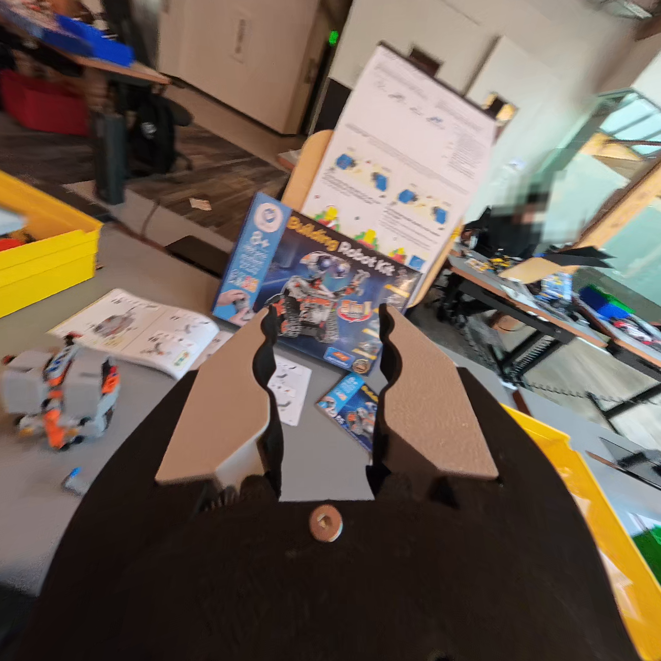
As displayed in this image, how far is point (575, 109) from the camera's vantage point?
134.58 inches

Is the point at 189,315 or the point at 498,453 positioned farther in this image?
the point at 189,315

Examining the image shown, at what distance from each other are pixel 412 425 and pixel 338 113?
6.076ft

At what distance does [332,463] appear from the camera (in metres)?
0.412

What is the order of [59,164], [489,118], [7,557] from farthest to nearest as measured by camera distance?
[59,164] → [489,118] → [7,557]

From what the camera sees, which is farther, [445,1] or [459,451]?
[445,1]

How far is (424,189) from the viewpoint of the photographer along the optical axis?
0.520 meters

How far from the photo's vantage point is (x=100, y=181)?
0.615 metres

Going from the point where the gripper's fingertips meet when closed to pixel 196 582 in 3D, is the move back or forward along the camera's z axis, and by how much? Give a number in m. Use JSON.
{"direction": "back", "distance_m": 0.110}

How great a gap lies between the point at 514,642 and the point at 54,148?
3215 mm

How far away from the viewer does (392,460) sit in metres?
0.072

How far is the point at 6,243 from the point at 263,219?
38.6 centimetres

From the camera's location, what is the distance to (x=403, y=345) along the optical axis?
103 millimetres

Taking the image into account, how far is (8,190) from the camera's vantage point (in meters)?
0.420

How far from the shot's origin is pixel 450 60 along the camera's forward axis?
3.364 metres

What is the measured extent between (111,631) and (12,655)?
301mm

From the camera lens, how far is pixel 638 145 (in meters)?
3.144

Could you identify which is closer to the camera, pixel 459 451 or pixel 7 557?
pixel 459 451

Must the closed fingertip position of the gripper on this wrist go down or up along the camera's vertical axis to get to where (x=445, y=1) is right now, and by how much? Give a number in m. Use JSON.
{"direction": "up", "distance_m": 3.661}

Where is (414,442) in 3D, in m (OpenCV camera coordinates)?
(0.021, 0.028, 0.068)

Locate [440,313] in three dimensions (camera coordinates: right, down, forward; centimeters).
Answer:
(106.2, -16.1, 267.8)

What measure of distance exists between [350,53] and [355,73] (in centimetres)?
20.4

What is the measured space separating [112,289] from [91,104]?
13.333ft

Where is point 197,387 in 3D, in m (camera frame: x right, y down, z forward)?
(-0.041, 0.017, 0.085)

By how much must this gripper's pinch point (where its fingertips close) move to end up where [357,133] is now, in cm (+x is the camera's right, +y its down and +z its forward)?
(4.9, -33.7, 34.0)

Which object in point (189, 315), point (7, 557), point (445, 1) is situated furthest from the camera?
point (445, 1)

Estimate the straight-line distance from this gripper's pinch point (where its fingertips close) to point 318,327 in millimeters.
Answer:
360
